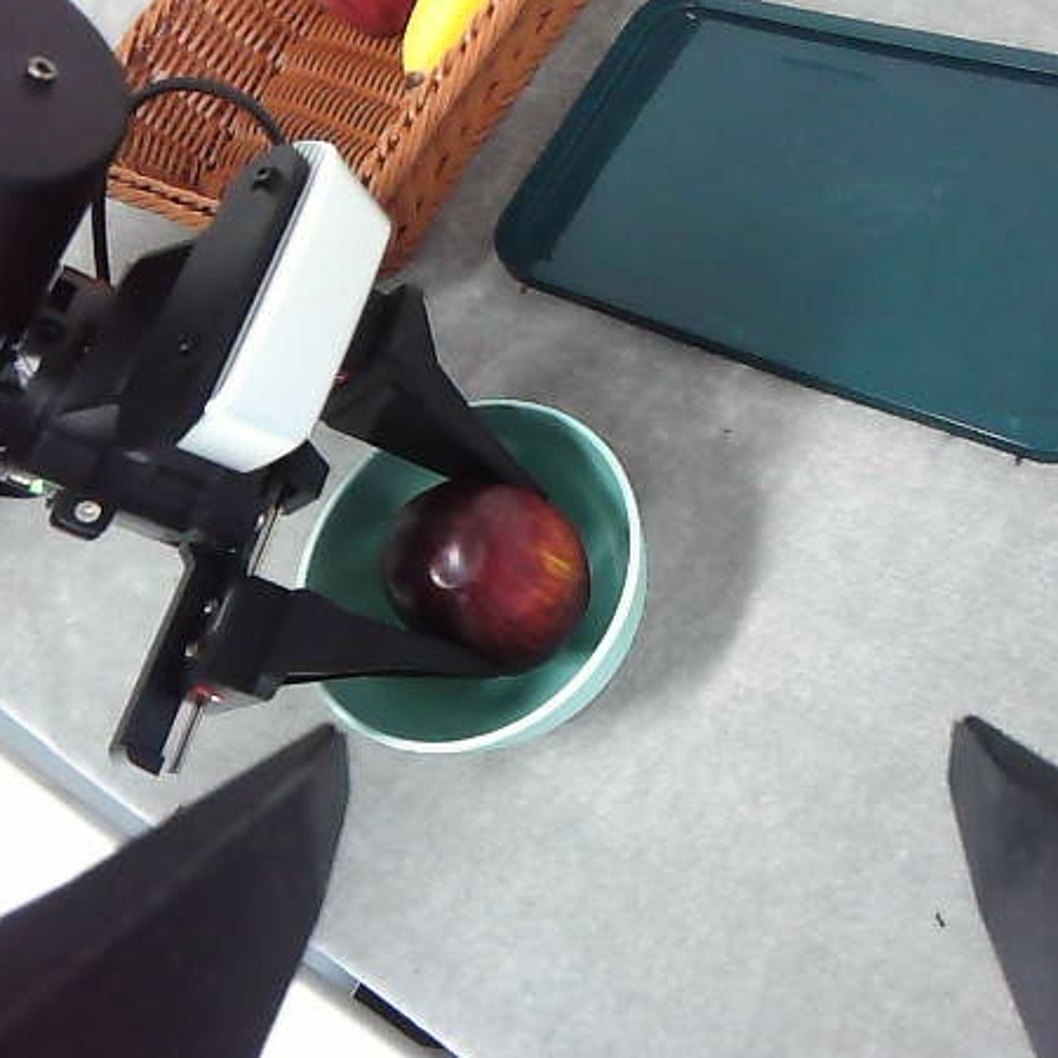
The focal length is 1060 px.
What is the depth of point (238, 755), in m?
0.40
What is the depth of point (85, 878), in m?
0.09
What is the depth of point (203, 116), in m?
0.53
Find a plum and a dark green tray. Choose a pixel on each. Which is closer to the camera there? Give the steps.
Plum: at (492, 570), depth ≈ 31.7 cm
Dark green tray: at (913, 222), depth ≈ 40.7 cm
Compare the depths: 31.7 < 40.7
Answer: plum
